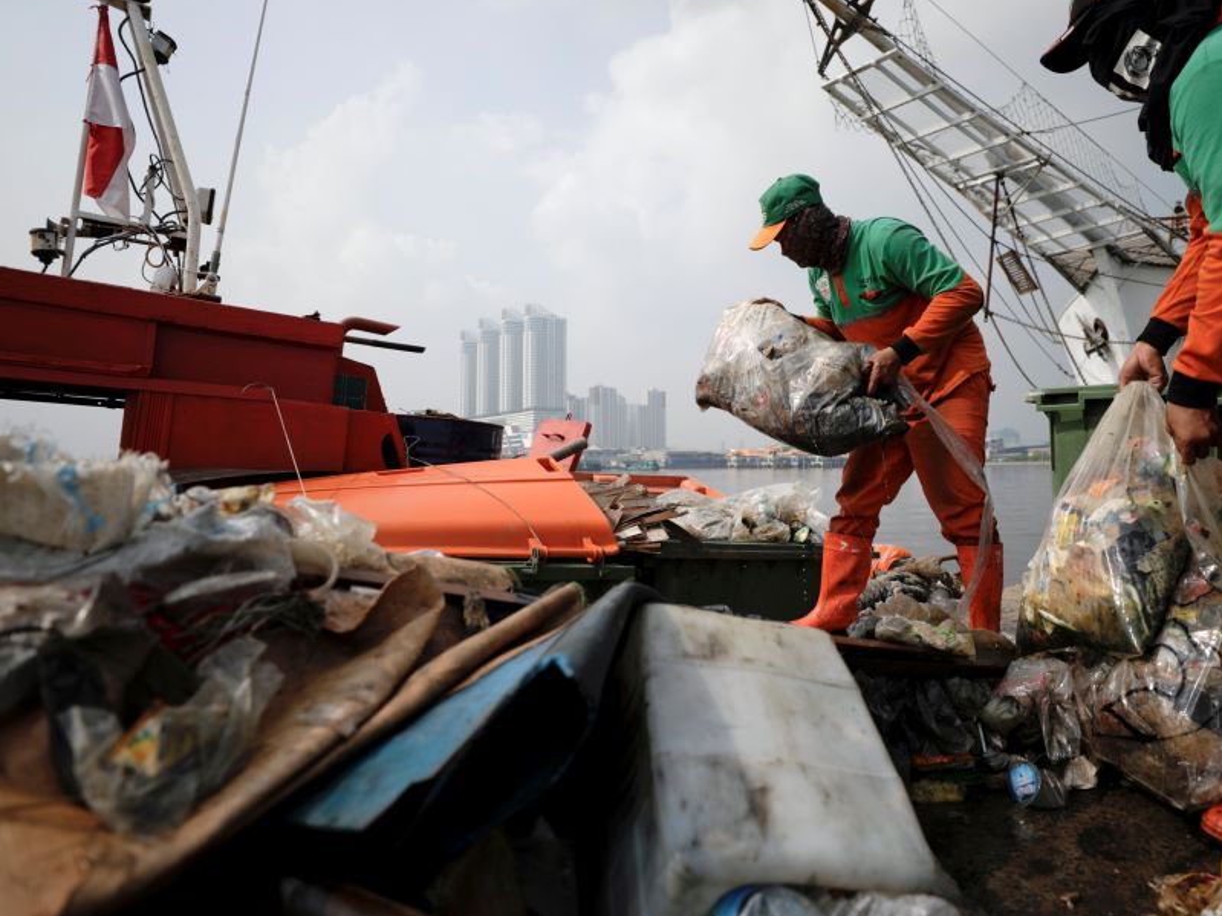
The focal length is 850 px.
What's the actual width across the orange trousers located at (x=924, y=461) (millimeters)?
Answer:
363 mm.
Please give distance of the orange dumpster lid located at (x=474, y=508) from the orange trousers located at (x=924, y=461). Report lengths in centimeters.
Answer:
122.3 cm.
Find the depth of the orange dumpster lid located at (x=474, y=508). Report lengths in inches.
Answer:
90.1 in.
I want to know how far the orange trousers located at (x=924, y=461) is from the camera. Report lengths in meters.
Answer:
2.298 m.
